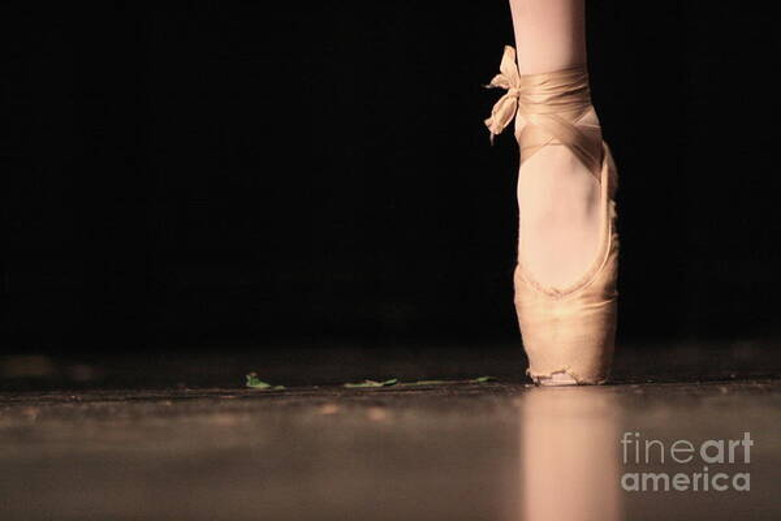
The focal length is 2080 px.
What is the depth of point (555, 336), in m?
1.577
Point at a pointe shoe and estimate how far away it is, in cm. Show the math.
Location: (592, 296)
Edges: (548, 74), (579, 382)
Size in the image = sqrt((579 - 548)**2 + (382 - 74)**2) = 310 px
Real size ~ 23.6 cm
Depth = focal length * real size / size in the image = 2080 * 23.6 / 310 = 158.3 cm
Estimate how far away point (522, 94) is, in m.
1.623
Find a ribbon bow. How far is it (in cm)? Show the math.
Location: (508, 98)
Edges: (492, 143), (512, 47)
Size in the image = sqrt((512 - 492)**2 + (143 - 47)**2) = 98 px
Real size ~ 7.8 cm
Depth = focal length * real size / size in the image = 2080 * 7.8 / 98 = 165.6 cm
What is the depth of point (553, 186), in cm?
158.6
